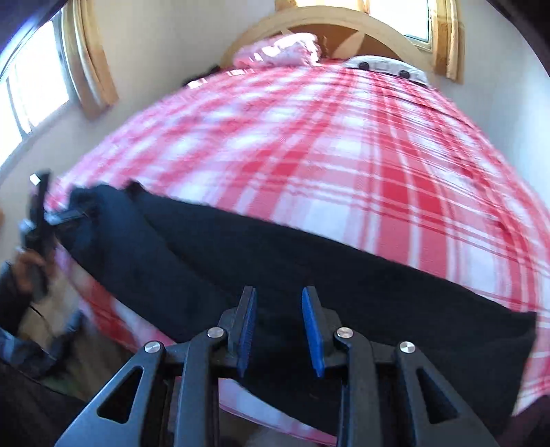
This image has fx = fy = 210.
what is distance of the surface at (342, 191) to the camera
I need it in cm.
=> 21.9 centimeters
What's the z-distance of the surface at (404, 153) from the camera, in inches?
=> 11.8 inches
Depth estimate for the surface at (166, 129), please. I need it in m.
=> 0.476 meters
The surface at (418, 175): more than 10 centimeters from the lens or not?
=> yep
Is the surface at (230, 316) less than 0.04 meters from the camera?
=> nope
